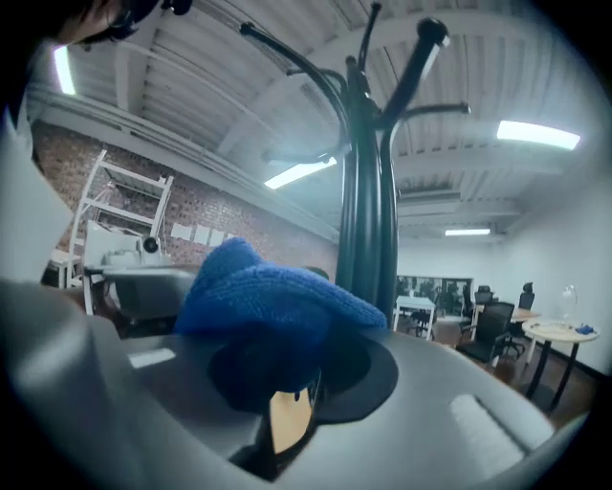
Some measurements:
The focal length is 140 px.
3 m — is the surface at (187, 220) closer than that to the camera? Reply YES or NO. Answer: YES
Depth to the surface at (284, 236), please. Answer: It's 3.53 m away.
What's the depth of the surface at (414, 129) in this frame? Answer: 1.30 m, roughly.
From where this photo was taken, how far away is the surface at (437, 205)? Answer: I'd estimate 2.26 m.
